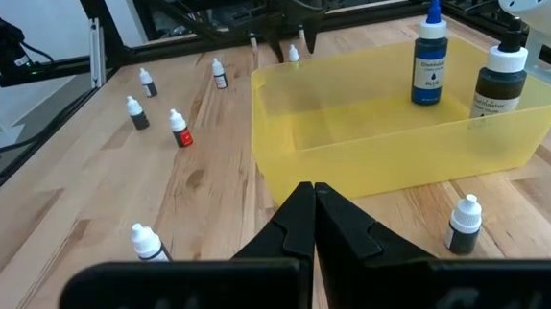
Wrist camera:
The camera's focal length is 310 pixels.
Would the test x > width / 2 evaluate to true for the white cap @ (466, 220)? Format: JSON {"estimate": "yes"}
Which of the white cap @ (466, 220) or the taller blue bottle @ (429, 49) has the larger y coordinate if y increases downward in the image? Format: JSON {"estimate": "the white cap"}
